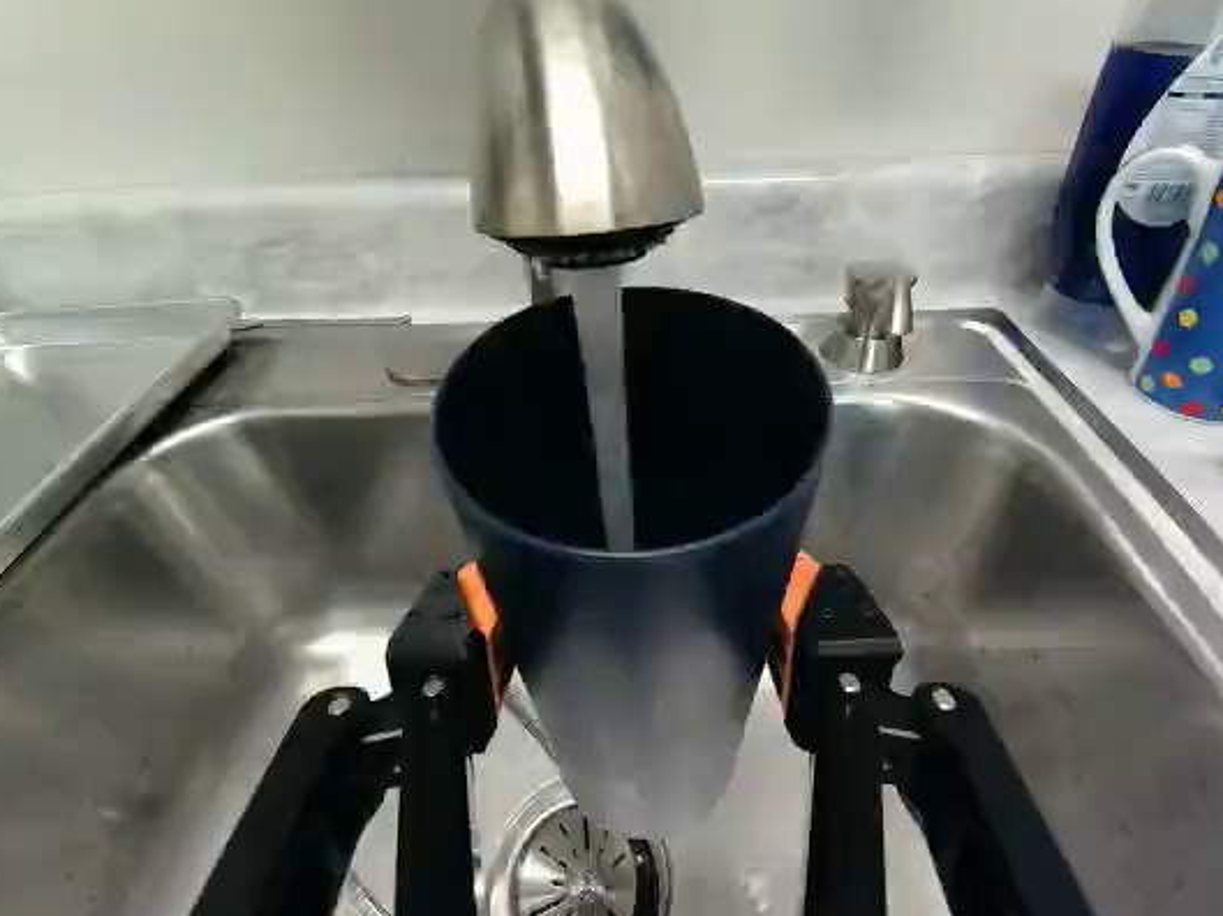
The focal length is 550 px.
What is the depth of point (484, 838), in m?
0.358
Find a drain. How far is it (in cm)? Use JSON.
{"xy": [576, 891], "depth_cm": 33.6}
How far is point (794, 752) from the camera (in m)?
0.380
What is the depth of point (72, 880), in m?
0.272
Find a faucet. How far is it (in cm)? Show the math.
Location: (863, 343)
Opposite edges: (855, 370), (891, 263)
Apparent span = √((891 - 855)² + (370 - 263)²) = 113 px
Physical span ≈ 6.7 cm
Distance from the camera = focal length · physical span / apparent span = 550 · 6.7 / 113 = 32.6 cm
